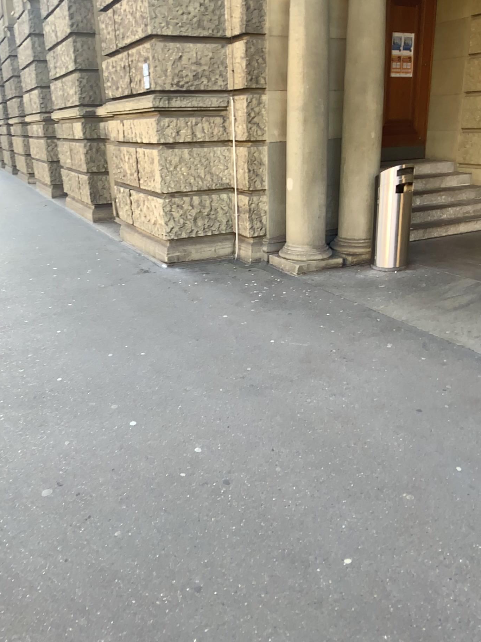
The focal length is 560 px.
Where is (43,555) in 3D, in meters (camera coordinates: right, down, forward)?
(-0.73, 0.87, 2.08)

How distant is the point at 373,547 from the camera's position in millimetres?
2109

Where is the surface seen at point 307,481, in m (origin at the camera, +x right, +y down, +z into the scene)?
(0.30, 0.71, 2.50)

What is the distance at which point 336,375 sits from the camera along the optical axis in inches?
138

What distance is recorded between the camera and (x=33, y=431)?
116 inches

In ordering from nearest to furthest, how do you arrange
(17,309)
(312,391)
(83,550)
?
(83,550) → (312,391) → (17,309)

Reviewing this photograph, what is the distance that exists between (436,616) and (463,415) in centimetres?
136

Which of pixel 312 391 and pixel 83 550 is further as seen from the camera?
pixel 312 391

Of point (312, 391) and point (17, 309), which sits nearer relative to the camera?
point (312, 391)

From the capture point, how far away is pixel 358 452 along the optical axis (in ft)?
8.86

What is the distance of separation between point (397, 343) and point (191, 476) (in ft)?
6.47

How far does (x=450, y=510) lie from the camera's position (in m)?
2.29

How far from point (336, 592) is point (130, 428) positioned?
4.66 ft

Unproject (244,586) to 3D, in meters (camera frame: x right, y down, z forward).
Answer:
(0.01, 0.91, 1.94)

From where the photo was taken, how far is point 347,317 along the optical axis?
4430mm

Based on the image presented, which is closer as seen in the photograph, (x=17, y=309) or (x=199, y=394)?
(x=199, y=394)

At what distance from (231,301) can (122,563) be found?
3085 millimetres

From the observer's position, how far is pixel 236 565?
203 centimetres

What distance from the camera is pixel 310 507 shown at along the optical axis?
2.33m

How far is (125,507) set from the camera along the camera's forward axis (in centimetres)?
234

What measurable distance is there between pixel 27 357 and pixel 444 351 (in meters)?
2.85

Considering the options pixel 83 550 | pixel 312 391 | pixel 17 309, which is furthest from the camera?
pixel 17 309

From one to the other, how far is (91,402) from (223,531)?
4.46 ft
